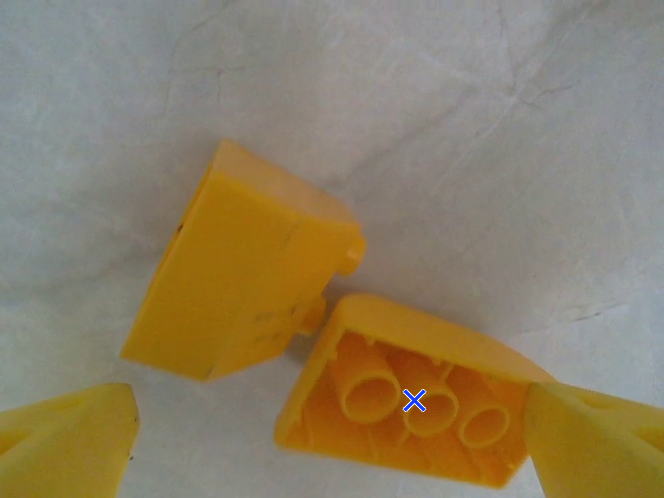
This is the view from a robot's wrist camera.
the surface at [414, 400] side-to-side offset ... 0.7 inches to the right
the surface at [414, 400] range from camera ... 3.4 inches
